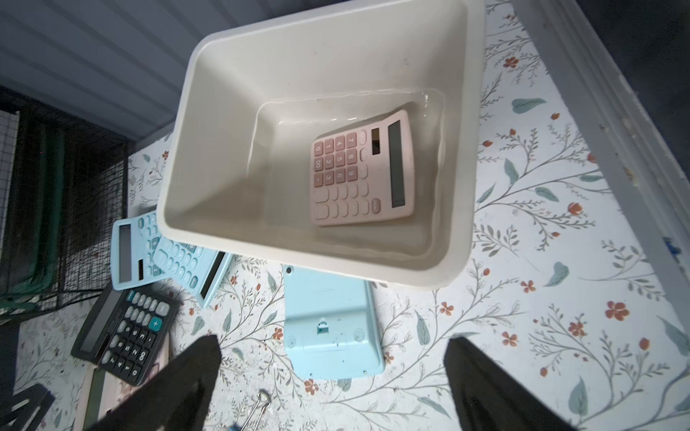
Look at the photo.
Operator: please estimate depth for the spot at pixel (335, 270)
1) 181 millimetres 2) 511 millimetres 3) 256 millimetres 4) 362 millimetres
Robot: 1)
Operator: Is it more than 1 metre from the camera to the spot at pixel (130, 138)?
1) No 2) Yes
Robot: 1)
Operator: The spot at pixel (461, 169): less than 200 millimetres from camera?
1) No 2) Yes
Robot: 2)
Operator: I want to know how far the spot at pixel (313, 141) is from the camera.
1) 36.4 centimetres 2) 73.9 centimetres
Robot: 1)
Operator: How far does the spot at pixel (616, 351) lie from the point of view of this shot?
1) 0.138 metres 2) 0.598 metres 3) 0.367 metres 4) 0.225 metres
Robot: 4)
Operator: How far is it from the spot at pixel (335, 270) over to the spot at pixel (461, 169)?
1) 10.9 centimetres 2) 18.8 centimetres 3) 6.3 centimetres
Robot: 1)
